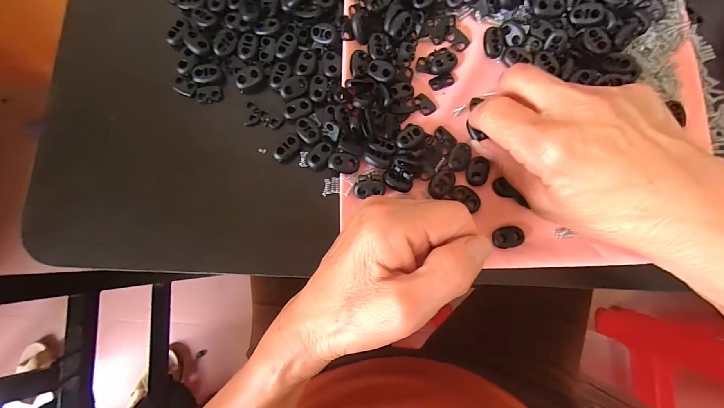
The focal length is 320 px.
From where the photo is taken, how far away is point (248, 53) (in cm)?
24.1

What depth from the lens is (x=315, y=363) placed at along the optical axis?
16.8cm

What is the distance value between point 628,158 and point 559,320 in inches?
14.11

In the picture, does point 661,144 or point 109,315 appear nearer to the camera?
point 661,144

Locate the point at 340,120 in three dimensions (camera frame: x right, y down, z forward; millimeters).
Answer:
(-15, -58, 225)

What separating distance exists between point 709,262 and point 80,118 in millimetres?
461

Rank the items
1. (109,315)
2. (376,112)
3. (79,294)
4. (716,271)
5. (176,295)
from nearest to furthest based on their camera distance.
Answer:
(716,271) → (376,112) → (79,294) → (109,315) → (176,295)

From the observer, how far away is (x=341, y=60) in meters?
0.24

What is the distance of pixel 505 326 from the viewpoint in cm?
44.8

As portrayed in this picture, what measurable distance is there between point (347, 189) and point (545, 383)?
386 millimetres

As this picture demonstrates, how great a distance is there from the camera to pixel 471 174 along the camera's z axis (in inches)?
8.91

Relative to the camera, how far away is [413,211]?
156 millimetres

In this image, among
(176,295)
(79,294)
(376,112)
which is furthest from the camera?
(176,295)

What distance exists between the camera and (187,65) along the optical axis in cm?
23.7

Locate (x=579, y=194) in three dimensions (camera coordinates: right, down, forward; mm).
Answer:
(109, -5, 161)

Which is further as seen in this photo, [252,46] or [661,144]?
[252,46]

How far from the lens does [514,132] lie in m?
0.17

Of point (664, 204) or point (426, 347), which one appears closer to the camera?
point (664, 204)

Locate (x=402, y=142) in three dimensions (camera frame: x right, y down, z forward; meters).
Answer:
(0.029, -0.043, 0.228)

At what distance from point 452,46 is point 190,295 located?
36.68 inches

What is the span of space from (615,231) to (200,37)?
0.29 metres

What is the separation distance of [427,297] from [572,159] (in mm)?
95

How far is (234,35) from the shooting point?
240mm
